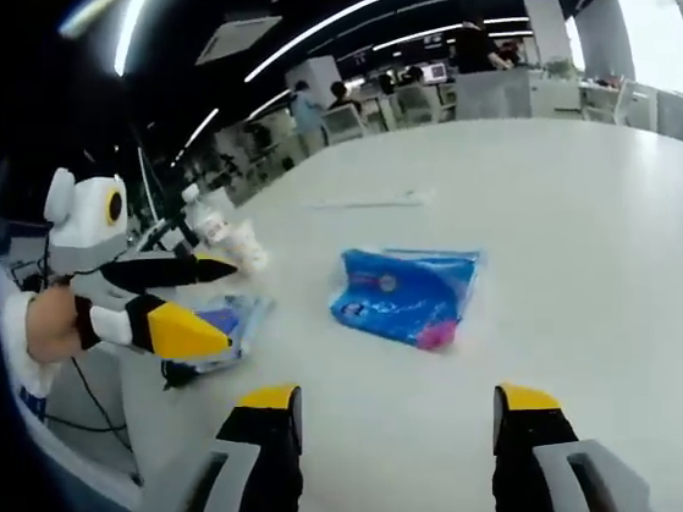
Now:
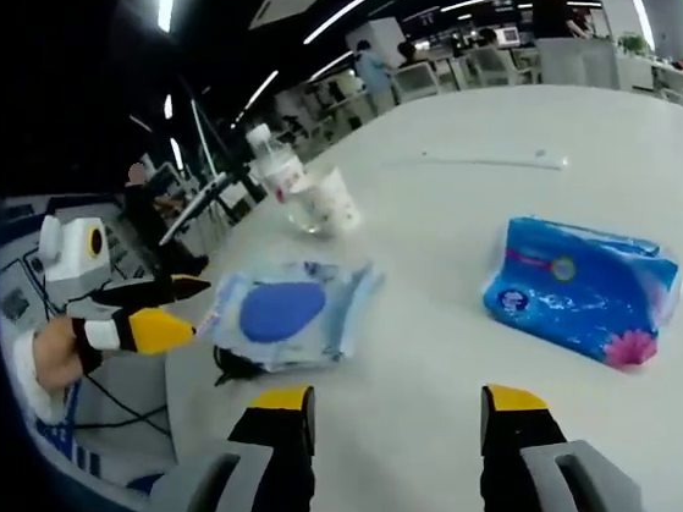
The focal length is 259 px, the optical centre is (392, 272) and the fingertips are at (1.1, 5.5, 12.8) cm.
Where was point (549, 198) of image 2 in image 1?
[405, 229]
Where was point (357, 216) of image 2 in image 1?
[264, 257]
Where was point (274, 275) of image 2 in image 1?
[204, 306]
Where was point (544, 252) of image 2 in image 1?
[373, 272]
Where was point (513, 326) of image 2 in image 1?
[353, 328]
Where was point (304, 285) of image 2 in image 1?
[223, 311]
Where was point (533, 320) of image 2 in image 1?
[365, 322]
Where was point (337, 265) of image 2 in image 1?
[246, 296]
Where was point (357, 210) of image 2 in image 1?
[264, 253]
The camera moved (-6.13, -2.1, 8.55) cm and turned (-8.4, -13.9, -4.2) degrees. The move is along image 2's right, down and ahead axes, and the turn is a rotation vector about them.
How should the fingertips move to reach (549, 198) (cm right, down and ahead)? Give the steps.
Match in image 1: (405, 229)
Lens distortion: too large to triangulate
Depth by eye ≈ 22.1 cm
Right of the camera ≈ 16.0 cm
Down from the camera ≈ -7.5 cm
From the fingertips = (right, down, depth) - fingertips = (16.0, -7.5, 22.1) - (1.1, 5.5, 12.8) = (14.9, -13.0, 9.3) cm
Between the fingers? no
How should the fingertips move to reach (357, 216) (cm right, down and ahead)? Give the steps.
Match in image 1: (264, 257)
Lens distortion: too large to triangulate
Depth by eye ≈ 32.7 cm
Right of the camera ≈ -4.5 cm
Down from the camera ≈ -7.2 cm
From the fingertips = (right, down, depth) - fingertips = (-4.5, -7.2, 32.7) - (1.1, 5.5, 12.8) = (-5.6, -12.7, 19.9) cm
Between the fingers? no
